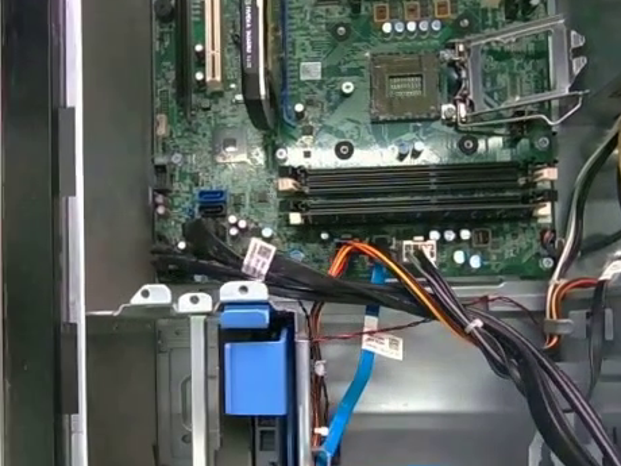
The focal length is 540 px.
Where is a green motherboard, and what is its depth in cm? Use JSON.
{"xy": [361, 79], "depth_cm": 33.1}
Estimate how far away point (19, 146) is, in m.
0.184
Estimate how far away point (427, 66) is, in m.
0.326
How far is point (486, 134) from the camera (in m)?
0.323
